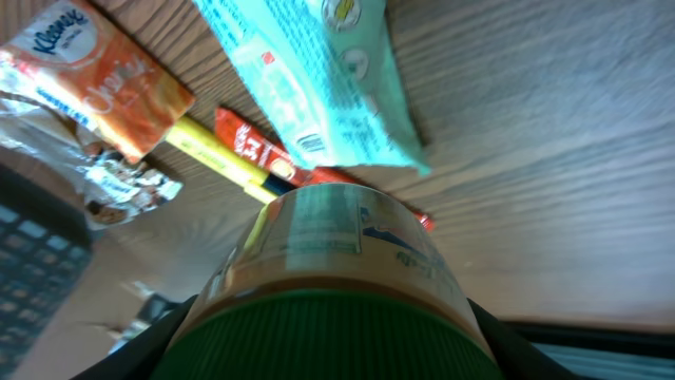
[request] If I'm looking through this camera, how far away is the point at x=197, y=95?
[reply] It's about 21.0 centimetres away.
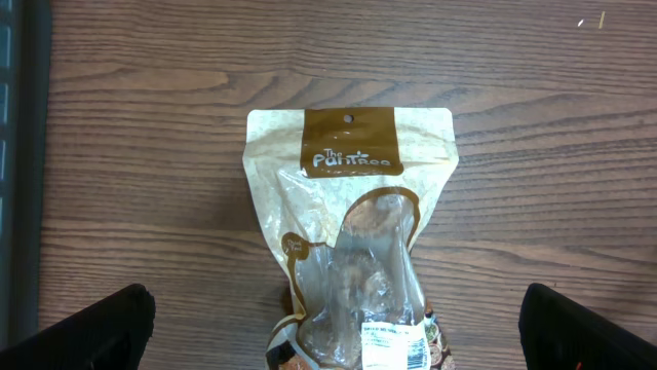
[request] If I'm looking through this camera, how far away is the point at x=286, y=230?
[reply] It's about 23.9 centimetres away.
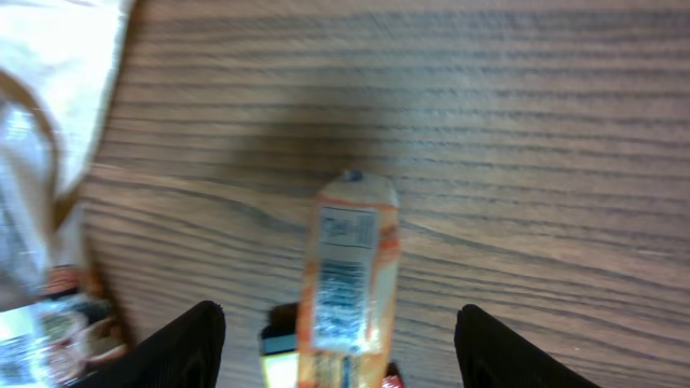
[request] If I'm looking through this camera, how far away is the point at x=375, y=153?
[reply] It's about 14.8 centimetres away.
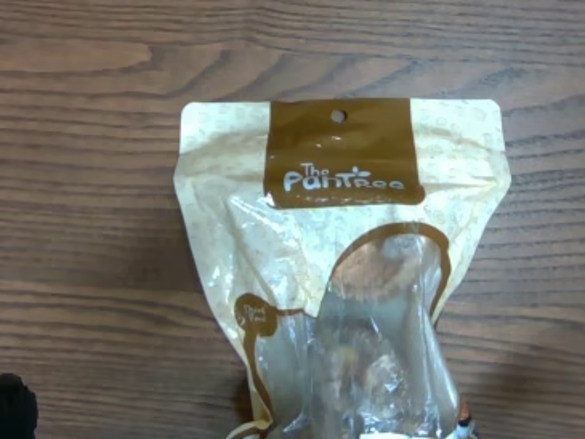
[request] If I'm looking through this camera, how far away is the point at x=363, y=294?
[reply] It's about 23.1 centimetres away.
